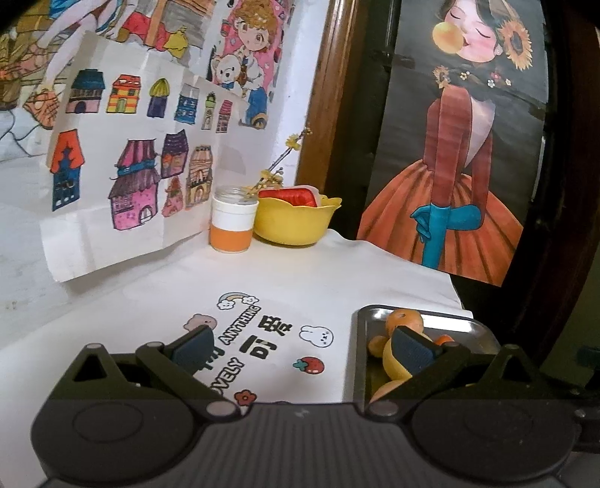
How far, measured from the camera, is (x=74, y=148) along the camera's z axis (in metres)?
0.192

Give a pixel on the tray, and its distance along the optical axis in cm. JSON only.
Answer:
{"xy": [360, 338], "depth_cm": 31.0}

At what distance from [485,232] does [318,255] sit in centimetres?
65.2

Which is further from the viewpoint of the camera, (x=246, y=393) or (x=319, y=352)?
(x=319, y=352)

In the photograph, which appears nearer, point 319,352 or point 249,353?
point 249,353

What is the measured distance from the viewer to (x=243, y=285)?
1.292 feet

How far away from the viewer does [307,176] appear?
2.248ft

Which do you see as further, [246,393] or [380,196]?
[380,196]

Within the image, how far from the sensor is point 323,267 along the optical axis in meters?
0.508

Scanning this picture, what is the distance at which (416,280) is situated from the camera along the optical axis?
525 mm

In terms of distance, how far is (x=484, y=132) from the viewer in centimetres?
69.9

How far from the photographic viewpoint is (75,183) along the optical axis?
20.9cm

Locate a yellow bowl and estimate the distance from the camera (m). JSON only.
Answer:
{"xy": [296, 222], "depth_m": 0.519}

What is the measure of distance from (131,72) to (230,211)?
278mm

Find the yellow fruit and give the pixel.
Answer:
[390,360]

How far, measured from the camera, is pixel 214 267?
424mm

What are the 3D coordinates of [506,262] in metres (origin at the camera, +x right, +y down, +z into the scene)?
(0.740, 0.006, 0.815)

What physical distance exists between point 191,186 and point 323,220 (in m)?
0.265

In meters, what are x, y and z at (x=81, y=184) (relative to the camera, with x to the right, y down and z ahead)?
(-0.232, -0.080, 0.216)

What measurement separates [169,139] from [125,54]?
135 millimetres
